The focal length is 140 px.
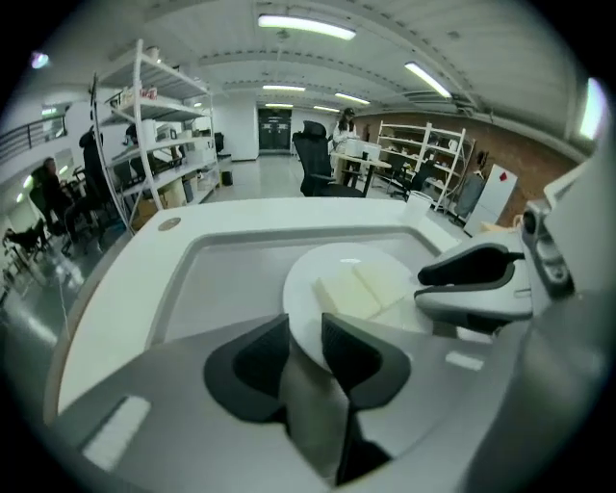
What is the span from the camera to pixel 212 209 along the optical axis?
287 mm

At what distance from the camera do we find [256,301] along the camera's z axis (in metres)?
0.119

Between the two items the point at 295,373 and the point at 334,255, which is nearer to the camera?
the point at 295,373

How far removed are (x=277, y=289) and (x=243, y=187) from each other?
2957 millimetres

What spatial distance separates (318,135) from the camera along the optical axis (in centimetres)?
121.3

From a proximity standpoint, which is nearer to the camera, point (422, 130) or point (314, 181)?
point (314, 181)

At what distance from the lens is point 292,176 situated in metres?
3.301

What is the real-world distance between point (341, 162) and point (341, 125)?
2.216 feet

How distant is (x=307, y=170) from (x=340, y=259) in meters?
1.310

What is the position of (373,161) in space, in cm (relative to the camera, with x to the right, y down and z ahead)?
(94.3, -117.3, 175.4)

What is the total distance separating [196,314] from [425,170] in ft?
11.954

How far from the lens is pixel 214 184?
2151mm

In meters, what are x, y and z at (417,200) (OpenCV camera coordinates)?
(0.236, -0.095, 0.258)

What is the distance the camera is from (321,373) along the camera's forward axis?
0.085 metres

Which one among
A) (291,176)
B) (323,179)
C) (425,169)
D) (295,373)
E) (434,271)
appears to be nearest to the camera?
(295,373)

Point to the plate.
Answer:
(321, 274)

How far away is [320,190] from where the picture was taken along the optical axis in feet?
3.857

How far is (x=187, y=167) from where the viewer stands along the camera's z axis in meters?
1.536
